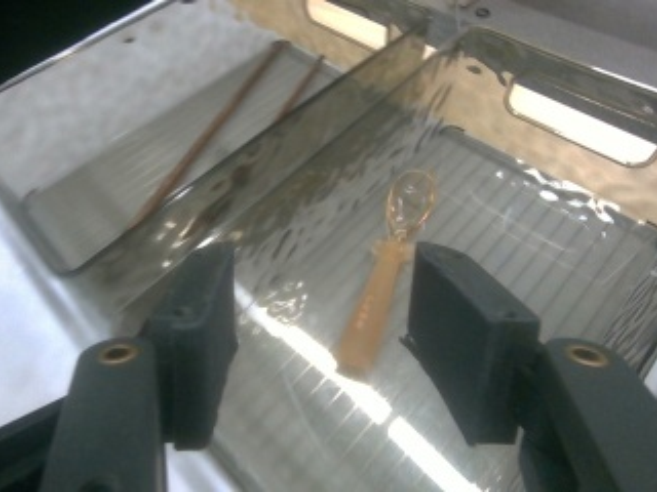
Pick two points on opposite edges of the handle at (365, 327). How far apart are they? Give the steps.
Real size ≈ 8.0 cm
Endpoints: (348, 373), (397, 243)
Size in the image = √((397 - 348)² + (373 - 243)²) = 139 px
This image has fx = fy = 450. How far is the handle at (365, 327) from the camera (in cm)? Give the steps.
Depth = focal length × real size / size in the image = 450 × 8.0 / 139 = 25.9 cm
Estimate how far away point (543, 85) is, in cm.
25.3
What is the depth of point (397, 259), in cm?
25.3
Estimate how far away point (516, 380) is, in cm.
7.0
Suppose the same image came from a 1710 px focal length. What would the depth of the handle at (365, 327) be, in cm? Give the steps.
Depth = focal length × real size / size in the image = 1710 × 8.0 / 139 = 98.4 cm
